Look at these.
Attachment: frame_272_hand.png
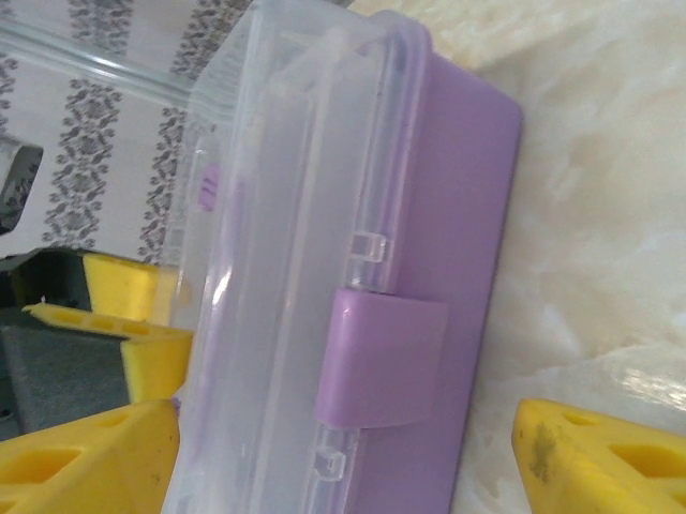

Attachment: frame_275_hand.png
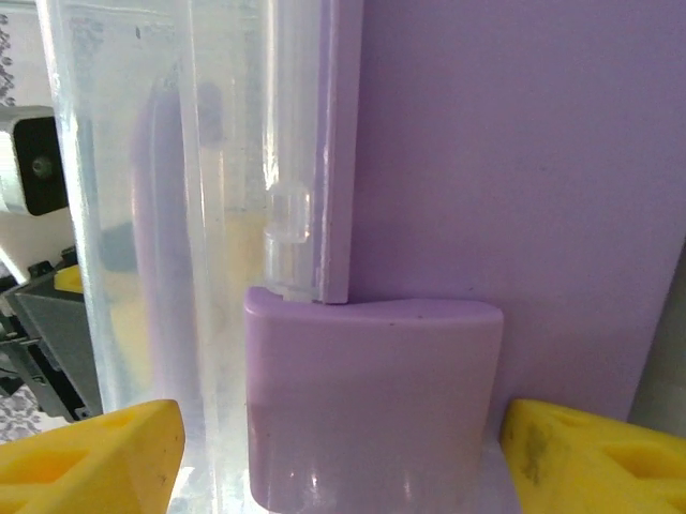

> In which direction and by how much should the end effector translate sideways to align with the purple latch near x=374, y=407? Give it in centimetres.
right: 0.5
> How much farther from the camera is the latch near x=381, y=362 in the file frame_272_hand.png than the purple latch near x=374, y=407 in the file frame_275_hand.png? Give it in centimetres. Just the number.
7.4
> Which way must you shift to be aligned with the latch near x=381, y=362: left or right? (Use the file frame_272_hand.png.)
right
